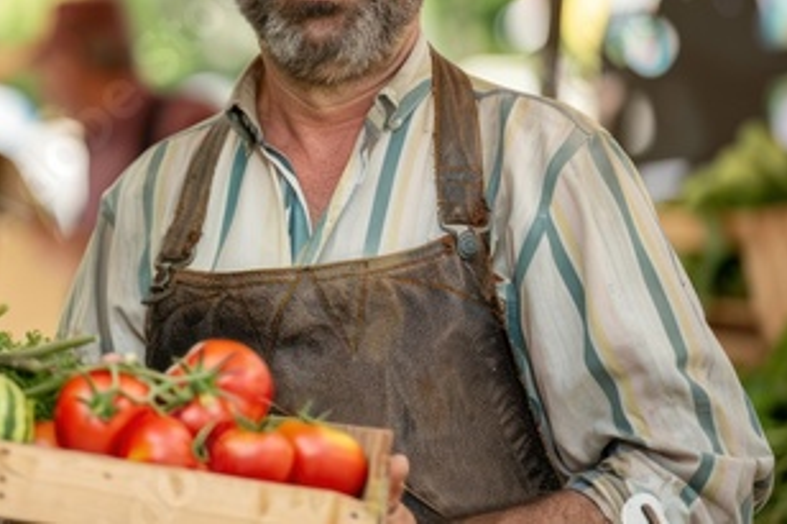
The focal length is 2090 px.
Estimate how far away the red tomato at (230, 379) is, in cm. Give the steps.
Edges: (175, 361), (268, 411)
Real span: about 14.0 cm
Span in the image = sqrt((268 - 175)^2 + (411 - 361)^2) = 106 px
Depth = focal length * real span / span in the image = 2090 * 14.0 / 106 = 276.0 cm
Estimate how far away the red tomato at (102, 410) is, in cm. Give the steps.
Edges: (54, 406), (146, 405)
Real span: about 11.9 cm
Span in the image = sqrt((146 - 54)^2 + (406 - 405)^2) = 92 px
Depth = focal length * real span / span in the image = 2090 * 11.9 / 92 = 270.3 cm
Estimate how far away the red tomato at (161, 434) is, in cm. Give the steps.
Edges: (114, 448), (194, 448)
Real span: about 9.9 cm
Span in the image = 194 - 114 = 80 px
Depth = focal length * real span / span in the image = 2090 * 9.9 / 80 = 258.6 cm
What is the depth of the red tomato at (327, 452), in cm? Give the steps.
Edges: (279, 422), (361, 495)
Real span: about 13.7 cm
Span in the image = sqrt((361 - 279)^2 + (495 - 422)^2) = 110 px
Depth = focal length * real span / span in the image = 2090 * 13.7 / 110 = 260.3 cm
